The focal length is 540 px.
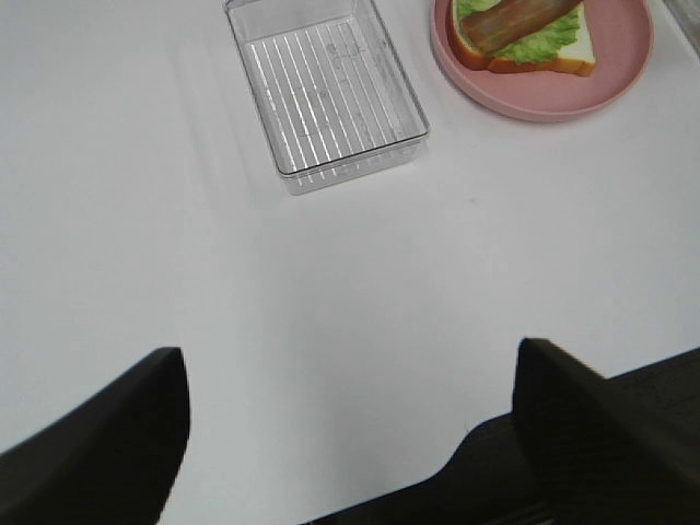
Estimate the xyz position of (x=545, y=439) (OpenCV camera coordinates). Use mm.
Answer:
(38, 39, 106)

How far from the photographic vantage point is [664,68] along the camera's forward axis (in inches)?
20.84

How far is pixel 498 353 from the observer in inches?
16.93

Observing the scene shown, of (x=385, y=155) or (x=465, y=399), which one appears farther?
(x=385, y=155)

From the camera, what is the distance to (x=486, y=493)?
1.297 feet

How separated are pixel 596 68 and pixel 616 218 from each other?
15.2 cm

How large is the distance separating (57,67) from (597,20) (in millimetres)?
527

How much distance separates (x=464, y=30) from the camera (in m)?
0.507

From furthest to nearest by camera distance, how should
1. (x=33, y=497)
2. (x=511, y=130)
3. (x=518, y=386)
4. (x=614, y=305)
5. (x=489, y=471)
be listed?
(x=511, y=130)
(x=614, y=305)
(x=489, y=471)
(x=518, y=386)
(x=33, y=497)

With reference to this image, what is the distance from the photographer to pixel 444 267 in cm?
45.6

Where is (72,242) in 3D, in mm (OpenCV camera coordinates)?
(-233, 3, 461)

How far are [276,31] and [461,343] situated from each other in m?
0.347

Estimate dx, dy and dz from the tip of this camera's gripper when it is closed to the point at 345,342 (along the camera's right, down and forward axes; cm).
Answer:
(-0.2, 5.2, 31.1)

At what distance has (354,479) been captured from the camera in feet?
1.299

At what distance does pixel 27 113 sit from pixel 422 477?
468 mm

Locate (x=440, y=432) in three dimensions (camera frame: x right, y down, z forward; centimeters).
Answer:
(6.9, 14.6, 40.8)

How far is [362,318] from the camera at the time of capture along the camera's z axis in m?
0.439

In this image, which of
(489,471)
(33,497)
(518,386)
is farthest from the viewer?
(489,471)

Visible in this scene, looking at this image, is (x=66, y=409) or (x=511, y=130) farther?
(x=511, y=130)

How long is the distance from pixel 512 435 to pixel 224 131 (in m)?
0.355

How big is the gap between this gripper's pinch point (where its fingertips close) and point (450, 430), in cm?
31.9

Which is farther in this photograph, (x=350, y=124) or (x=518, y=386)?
(x=350, y=124)

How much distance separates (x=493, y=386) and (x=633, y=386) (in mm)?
110

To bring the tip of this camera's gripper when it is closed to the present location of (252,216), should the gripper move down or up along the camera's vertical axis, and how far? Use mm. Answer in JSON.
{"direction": "up", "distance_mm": 52}

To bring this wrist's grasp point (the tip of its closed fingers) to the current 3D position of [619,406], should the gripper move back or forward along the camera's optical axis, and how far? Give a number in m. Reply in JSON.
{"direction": "back", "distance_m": 0.033}

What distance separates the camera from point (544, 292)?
448 mm

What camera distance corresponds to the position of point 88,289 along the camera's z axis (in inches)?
17.58
